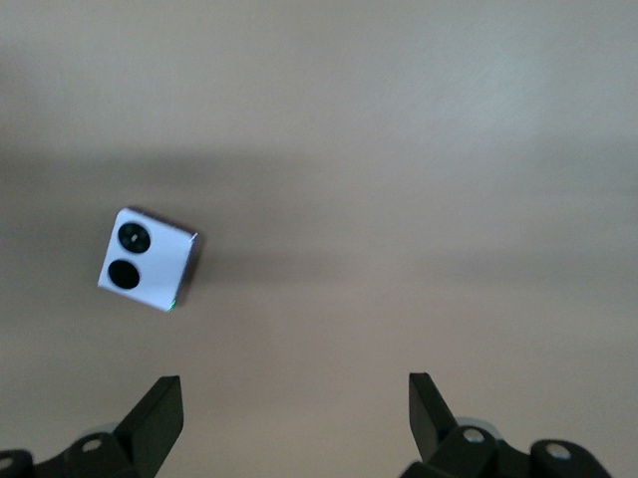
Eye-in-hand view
Camera distance of the point at (x=145, y=261)? Report lengths in cm. Roughly is fine. Answer in JSON.
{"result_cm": 36}

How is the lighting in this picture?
The light is soft and rather dim, with blurry shadow bands across the surface.

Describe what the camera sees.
A small, pale, boxy object with two round black circles on its face lies tilted on a plain greyish-beige surface. Two black gripper fingers reach in from the bottom edge, one on each side. The rest of the surface is empty apart from soft shadows.

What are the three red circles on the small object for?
The small object has two circles rather than three, and they are black, not red; their purpose isn't clear from the photo.

